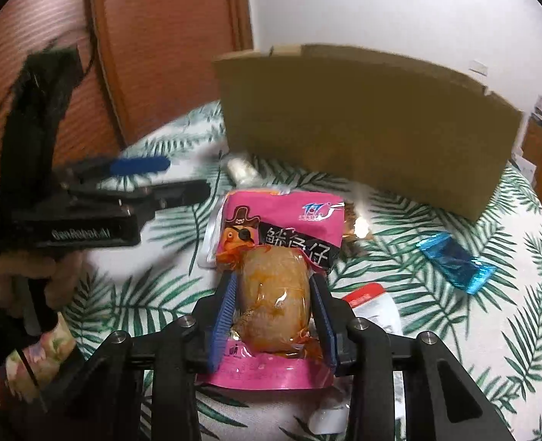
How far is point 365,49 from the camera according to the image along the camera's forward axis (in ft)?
0.972

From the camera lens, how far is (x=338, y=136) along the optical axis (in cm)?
20.4

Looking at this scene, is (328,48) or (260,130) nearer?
(260,130)

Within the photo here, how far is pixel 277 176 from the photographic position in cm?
24.5

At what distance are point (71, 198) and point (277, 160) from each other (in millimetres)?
214

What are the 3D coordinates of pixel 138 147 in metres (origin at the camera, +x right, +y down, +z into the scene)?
(-0.228, -0.124, 0.347)

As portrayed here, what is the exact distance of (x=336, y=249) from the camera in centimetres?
12.8

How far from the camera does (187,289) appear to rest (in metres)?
0.155

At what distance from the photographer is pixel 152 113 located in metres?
0.724

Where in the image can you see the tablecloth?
(489, 346)

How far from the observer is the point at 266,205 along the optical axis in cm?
13.5

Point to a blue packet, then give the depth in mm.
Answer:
(457,260), 136 mm

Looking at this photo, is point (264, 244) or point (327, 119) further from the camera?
point (327, 119)

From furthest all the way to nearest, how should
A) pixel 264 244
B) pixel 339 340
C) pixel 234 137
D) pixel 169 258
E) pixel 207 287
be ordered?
1. pixel 234 137
2. pixel 169 258
3. pixel 207 287
4. pixel 264 244
5. pixel 339 340

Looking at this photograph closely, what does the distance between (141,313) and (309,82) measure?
0.227 metres

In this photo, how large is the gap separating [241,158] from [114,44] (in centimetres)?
71.2

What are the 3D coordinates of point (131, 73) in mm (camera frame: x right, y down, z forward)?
(-472, -494, 576)

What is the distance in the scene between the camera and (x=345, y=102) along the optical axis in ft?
0.576

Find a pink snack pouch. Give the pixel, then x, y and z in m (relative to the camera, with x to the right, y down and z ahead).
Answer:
[279,231], at (0.004, 0.006, 0.127)

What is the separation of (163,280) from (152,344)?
0.101 meters
